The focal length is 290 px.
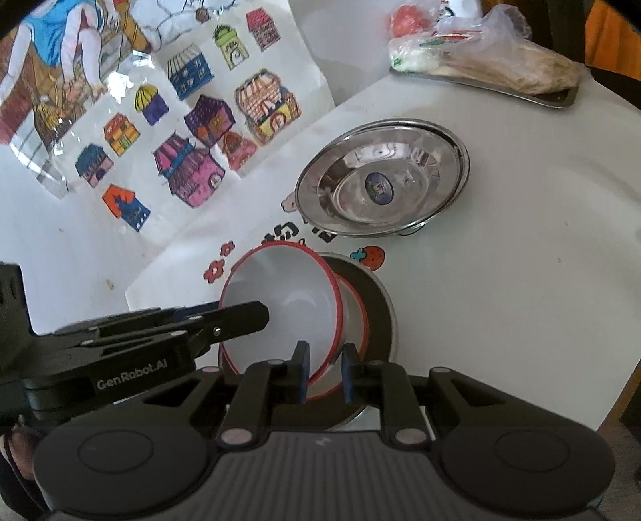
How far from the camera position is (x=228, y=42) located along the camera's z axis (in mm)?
282

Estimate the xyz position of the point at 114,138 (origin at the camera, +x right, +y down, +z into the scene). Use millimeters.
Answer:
(-266, -178, 277)

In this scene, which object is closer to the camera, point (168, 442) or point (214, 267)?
point (168, 442)

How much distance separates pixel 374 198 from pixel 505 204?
125 mm

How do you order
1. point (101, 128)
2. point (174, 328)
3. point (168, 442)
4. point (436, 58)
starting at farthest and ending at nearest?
point (436, 58) > point (101, 128) > point (174, 328) > point (168, 442)

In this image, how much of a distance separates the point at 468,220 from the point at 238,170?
0.326 metres

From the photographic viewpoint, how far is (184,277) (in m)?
0.354

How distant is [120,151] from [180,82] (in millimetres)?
116

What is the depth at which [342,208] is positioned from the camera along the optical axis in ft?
0.924

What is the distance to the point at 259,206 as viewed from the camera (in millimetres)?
359

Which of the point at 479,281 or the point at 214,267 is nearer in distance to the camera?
the point at 479,281

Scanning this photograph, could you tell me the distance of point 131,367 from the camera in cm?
10.1

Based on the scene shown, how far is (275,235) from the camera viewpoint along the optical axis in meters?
0.320

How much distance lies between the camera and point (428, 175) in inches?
10.08

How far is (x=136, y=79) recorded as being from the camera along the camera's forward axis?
0.813ft

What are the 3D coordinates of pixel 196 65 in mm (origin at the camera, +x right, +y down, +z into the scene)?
(-164, -272, 282)

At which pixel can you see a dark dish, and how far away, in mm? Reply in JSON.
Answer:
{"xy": [374, 305], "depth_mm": 172}

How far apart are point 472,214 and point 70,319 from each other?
595 millimetres
